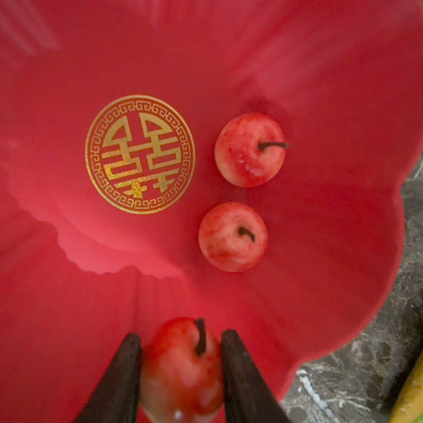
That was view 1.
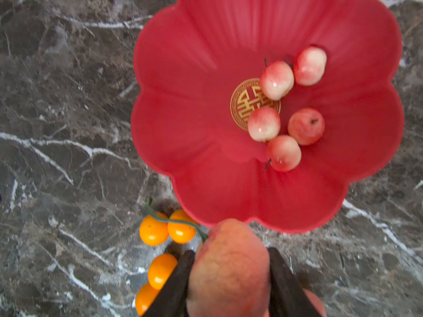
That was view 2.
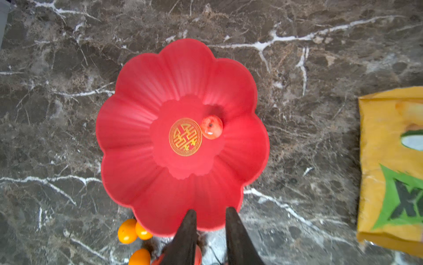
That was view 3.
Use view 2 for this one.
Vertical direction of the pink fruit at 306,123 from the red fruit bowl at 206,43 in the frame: down
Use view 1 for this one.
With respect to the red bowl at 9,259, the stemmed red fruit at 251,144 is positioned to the right in the frame.
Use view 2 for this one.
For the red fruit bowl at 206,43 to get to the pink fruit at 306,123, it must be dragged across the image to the right.
